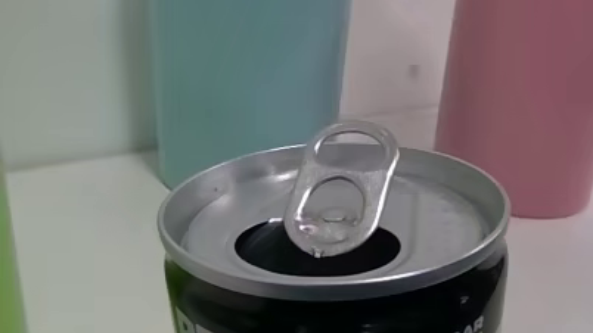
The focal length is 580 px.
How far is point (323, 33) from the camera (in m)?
0.42
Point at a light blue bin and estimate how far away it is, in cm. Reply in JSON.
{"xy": [250, 24], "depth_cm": 39.5}
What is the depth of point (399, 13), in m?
0.65
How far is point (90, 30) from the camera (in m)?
0.48
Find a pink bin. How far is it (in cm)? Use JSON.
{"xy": [542, 53], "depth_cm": 43.8}
